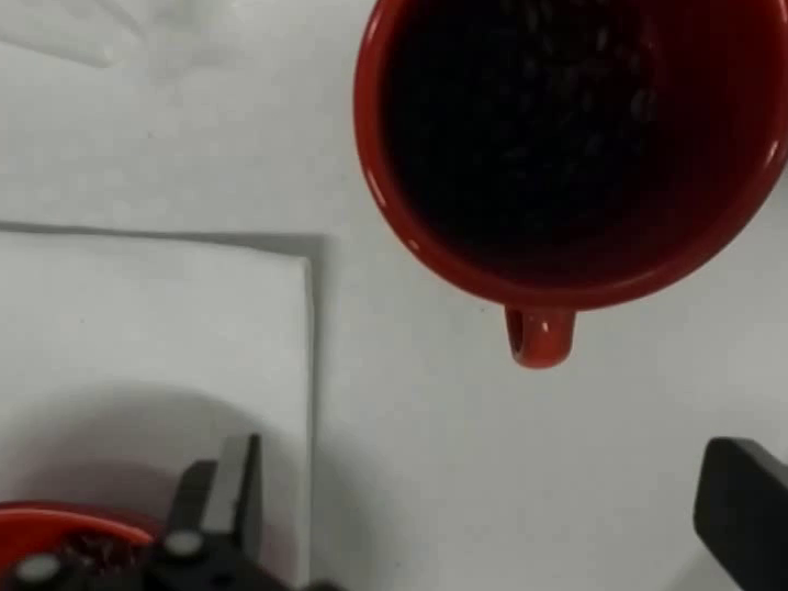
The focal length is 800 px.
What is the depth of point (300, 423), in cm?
27.9
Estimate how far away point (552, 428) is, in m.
0.28
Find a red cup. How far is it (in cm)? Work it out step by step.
Location: (719, 189)
Endpoints: (363, 174), (780, 174)
Size in pixels = 780 - 363 = 417 px
Actual size ≈ 8.8 cm
Distance = focal length · actual size / size in pixels = 800 · 8.8 / 417 = 16.9 cm
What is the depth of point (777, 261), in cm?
25.0
